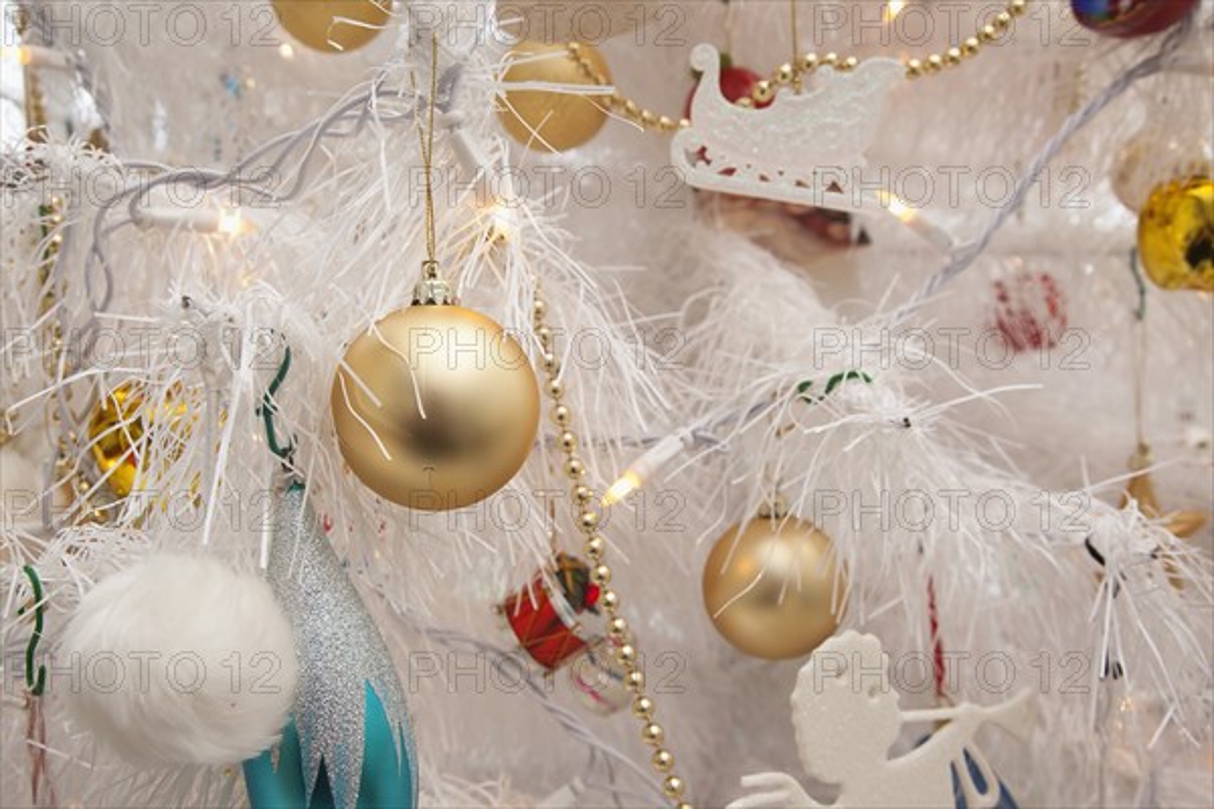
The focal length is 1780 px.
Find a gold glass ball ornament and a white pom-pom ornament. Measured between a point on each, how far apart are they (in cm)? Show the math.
Gold glass ball ornament: pixel (436, 407), depth ~ 52.0 cm
White pom-pom ornament: pixel (181, 662), depth ~ 49.8 cm
Difference across the image ~ 9.9 cm
Depth difference = 52.0 - 49.8 = 2.2 cm
Straight-line distance = sqrt(difference across the image**2 + depth difference**2) = sqrt(9.9**2 + 2.2**2) = 10.1 cm
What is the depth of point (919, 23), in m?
0.721
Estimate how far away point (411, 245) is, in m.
0.574
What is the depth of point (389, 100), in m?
0.568
